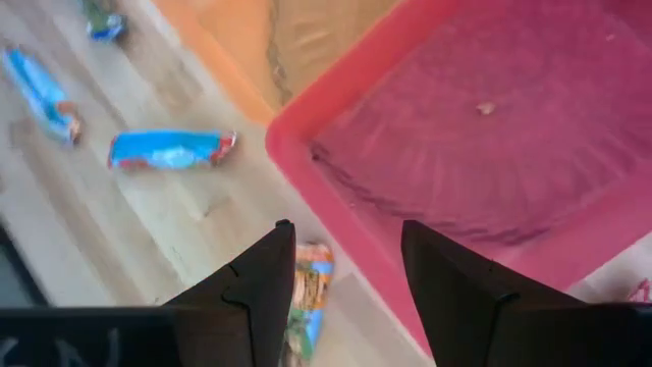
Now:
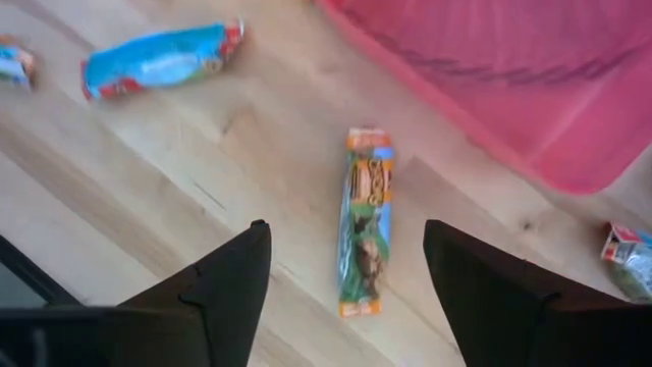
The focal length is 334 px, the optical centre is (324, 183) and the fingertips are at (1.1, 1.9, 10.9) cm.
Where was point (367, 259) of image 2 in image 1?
[291, 353]
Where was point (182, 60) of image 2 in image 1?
[184, 155]
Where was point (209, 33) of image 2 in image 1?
[208, 139]
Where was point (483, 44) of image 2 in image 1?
[421, 195]
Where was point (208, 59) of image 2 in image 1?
[201, 160]
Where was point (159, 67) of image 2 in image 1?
[166, 157]
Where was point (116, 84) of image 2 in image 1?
[132, 161]
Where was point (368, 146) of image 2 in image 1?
[308, 259]
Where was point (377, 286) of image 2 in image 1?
out of view
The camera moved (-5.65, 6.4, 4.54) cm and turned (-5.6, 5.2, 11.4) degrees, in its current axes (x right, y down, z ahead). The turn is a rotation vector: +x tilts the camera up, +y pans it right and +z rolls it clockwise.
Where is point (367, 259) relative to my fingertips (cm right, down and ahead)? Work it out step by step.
In image 1: (291, 353)
Lens distortion: small
Corrected for the turn = (291, 353) rotated by (5.6, -5.2, -11.4) degrees = (292, 321)
Disparity in x = 292 - 367 = -75 px
Pixels from centre = 292 - 324 = -32 px
Depth = (focal length · move right - pixels from centre · move ahead) / disparity = (334 · (-5.65) - (-32) · 4.54) / (-75) = (-1887.1 - (-145.28)) / (-75) = -1741.82 / (-75) = 23.2 cm
Right of the camera = (x - centre x) · depth / focal length = (367 - 324) · 23.2 / 334 = 3.0 cm
Down from the camera = (y - centre y) · depth / focal length = (259 - 183) · 23.2 / 334 = 5.3 cm
Offset = (right, down, depth) - fingertips = (3.0, 5.3, 23.2) - (1.1, 1.9, 10.9) = (1.9, 3.4, 12.3) cm
Would closing now pinch that exact spot? no
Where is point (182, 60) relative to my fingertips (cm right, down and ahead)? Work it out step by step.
In image 1: (184, 155)
Lens distortion: small
Corrected for the turn = (184, 155) rotated by (5.6, -5.2, -11.4) degrees = (139, 153)
Disparity in y = 153 - 60 = 93 px
Pixels from centre = 153 - 183 = -30 px
Depth = (focal length · move down - pixels from centre · move ahead) / disparity = (334 · 6.4 - (-30) · 4.54) / 93 = (2137.6 - (-136.2)) / 93 = 2273.8 / 93 = 24.4 cm
Right of the camera = (x - centre x) · depth / focal length = (182 - 324) · 24.4 / 334 = -10.4 cm
Down from the camera = (y - centre y) · depth / focal length = (60 - 183) · 24.4 / 334 = -9.0 cm
Offset = (right, down, depth) - fingertips = (-10.4, -9.0, 24.4) - (1.1, 1.9, 10.9) = (-11.5, -10.9, 13.5) cm
Would closing now pinch that exact spot? no
